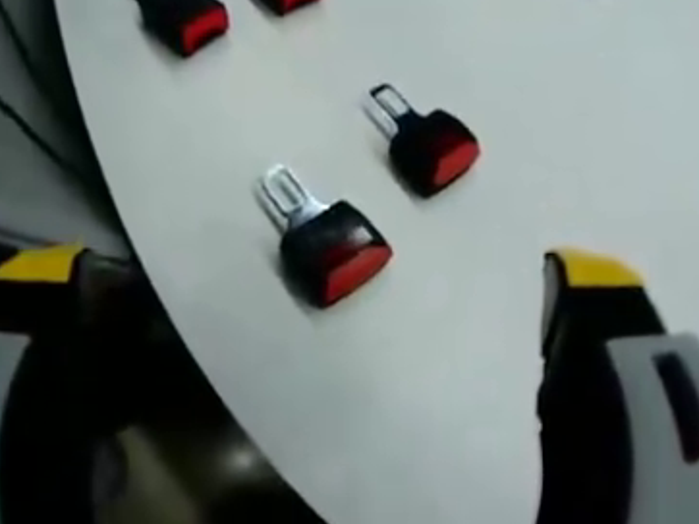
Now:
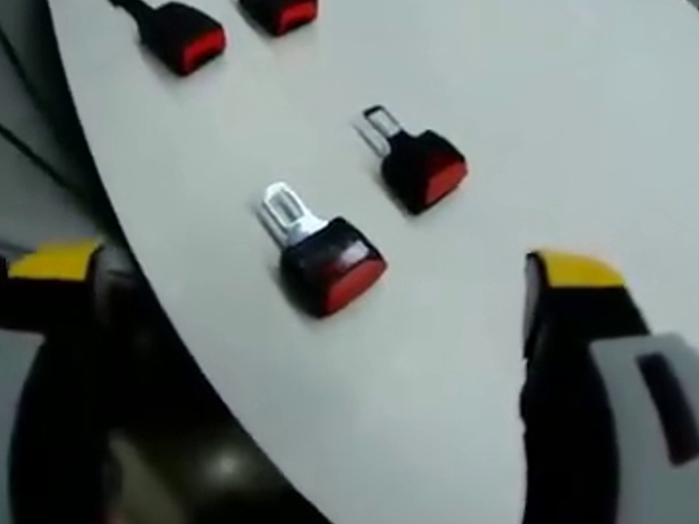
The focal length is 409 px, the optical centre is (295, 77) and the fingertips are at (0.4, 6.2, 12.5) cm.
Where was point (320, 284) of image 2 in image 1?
[322, 272]
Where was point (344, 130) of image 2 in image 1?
[350, 110]
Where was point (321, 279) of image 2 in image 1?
[323, 266]
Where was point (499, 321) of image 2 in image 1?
[511, 314]
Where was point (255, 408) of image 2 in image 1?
[254, 404]
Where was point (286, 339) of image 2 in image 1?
[287, 329]
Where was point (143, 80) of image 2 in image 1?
[145, 61]
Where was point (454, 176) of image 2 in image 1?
[466, 158]
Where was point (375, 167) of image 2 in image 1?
[382, 148]
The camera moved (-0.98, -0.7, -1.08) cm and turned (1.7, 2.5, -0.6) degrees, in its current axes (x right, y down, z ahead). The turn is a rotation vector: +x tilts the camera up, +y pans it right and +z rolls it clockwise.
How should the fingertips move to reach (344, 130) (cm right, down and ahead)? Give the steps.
Match in image 1: (350, 110)
Lens distortion: small
With the camera's turn undone = (350, 110) rotated by (-1.7, -2.5, 0.6) degrees = (332, 123)
Parallax in x = 332 − 344 = -12 px
Pixels from centre = 332 − 295 = 37 px
Depth = (focal length × move right − pixels from centre × move ahead) / parallax = (409 × (-0.98) − 37 × (-1.08)) / (-12) = (-400.82 − (-39.96)) / (-12) = -360.86 / (-12) = 30.1 cm
Right of the camera = (x − centre x) × depth / focal length = (344 − 295) × 30.1 / 409 = 3.6 cm
Down from the camera = (y − centre y) × depth / focal length = (130 − 77) × 30.1 / 409 = 3.9 cm
From the fingertips = (right, down, depth) − fingertips = (3.6, 3.9, 30.1) − (0.4, 6.2, 12.5) = (3.2, -2.3, 17.6) cm
Between the fingers? no
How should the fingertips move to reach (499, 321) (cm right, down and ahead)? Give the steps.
Match in image 1: (511, 314)
Lens distortion: too large to triangulate
Depth by eye ≈ 20.7 cm
Right of the camera ≈ 13.3 cm
Down from the camera ≈ 15.9 cm
From the fingertips = (right, down, depth) − fingertips = (13.3, 15.9, 20.7) − (0.4, 6.2, 12.5) = (12.9, 9.7, 8.2) cm
Between the fingers? no
